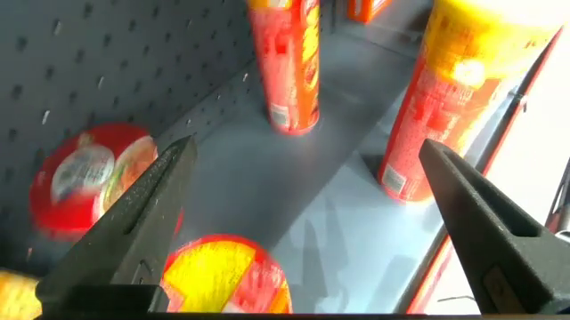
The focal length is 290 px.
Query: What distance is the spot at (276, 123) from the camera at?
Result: 36.7 centimetres
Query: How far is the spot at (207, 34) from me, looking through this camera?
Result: 31.3 centimetres
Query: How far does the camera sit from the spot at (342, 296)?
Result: 25.7 centimetres
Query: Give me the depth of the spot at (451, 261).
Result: 28.1 centimetres
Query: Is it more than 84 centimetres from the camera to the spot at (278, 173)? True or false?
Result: false
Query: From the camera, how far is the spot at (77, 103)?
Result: 24.8 centimetres
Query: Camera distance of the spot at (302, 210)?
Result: 30.6 centimetres
